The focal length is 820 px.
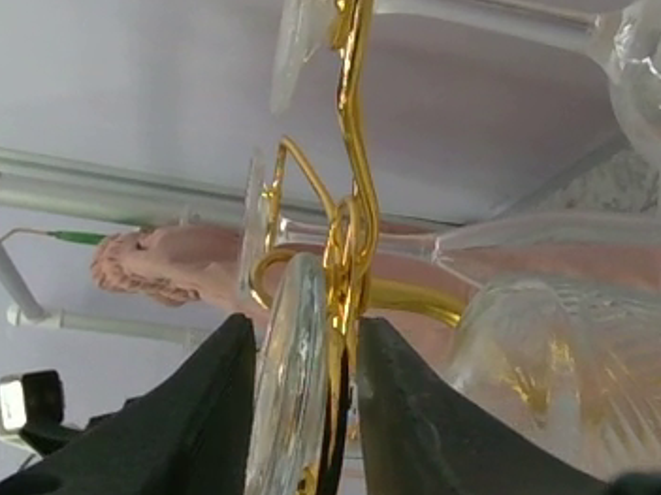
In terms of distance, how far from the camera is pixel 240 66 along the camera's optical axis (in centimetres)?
72.4

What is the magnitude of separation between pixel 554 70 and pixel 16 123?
0.61 metres

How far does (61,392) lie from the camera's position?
1.957 ft

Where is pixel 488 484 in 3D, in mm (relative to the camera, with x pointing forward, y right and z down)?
(73, 14, 21)

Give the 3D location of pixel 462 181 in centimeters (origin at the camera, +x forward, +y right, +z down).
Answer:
(93.3, 15.0, -7.6)

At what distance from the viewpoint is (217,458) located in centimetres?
9.2

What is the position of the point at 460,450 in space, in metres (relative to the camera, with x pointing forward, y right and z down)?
(0.082, 0.013, 0.020)

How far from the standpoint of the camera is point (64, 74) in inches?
30.90

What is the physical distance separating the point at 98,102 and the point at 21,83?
7.8 cm

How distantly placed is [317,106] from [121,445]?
0.71 metres

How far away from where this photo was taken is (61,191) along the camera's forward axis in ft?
1.76

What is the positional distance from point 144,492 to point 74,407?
0.99 meters

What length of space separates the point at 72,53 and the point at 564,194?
19.83 inches

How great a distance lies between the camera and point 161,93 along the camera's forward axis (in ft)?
2.61

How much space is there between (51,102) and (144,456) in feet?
2.77

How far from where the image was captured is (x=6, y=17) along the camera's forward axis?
2.265 ft

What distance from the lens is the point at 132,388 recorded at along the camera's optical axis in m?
1.01

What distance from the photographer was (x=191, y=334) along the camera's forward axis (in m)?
1.01
